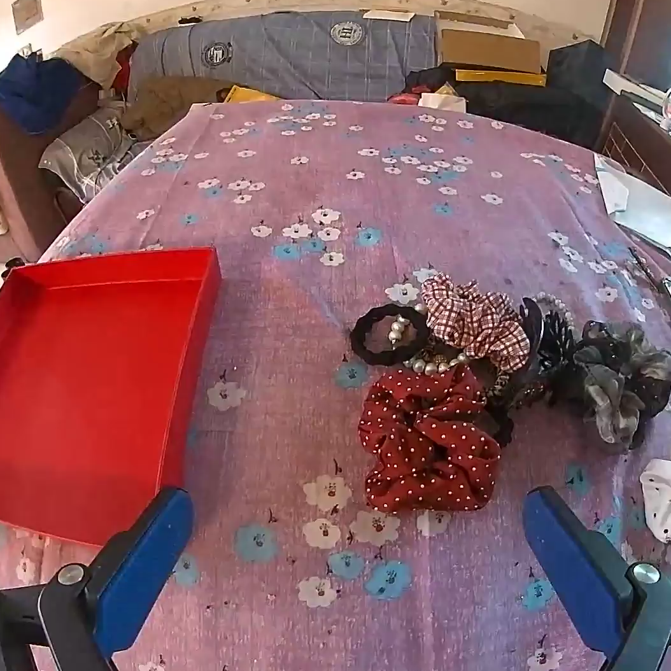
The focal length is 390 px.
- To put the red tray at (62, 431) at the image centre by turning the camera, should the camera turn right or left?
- left
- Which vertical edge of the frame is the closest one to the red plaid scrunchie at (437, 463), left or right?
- right
